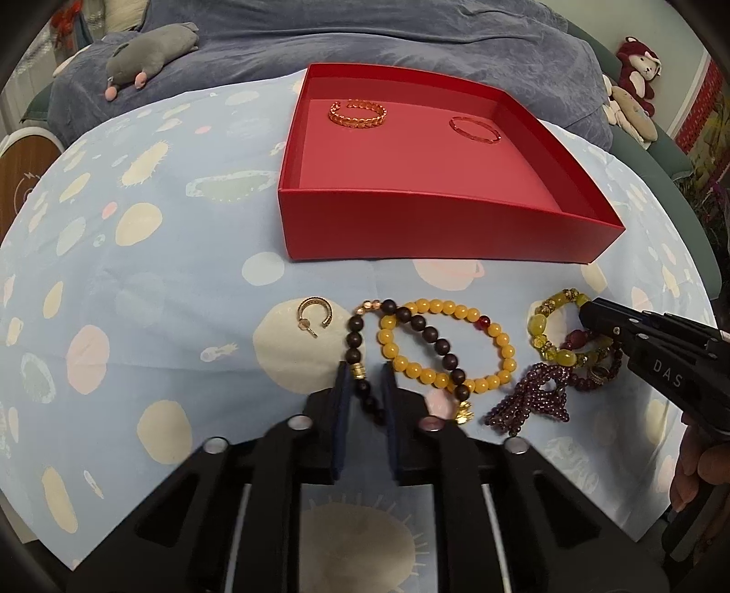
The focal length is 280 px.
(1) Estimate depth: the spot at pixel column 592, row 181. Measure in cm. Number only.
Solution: 16.5
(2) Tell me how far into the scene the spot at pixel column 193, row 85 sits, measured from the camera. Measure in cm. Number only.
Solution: 51.9
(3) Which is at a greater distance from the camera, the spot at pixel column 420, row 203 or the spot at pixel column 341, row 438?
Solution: spot at pixel column 420, row 203
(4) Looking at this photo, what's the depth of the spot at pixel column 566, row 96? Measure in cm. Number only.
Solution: 67.2
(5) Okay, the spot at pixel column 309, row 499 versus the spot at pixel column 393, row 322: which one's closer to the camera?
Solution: spot at pixel column 309, row 499
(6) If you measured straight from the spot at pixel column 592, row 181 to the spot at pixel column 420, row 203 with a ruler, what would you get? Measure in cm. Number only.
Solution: 18.2
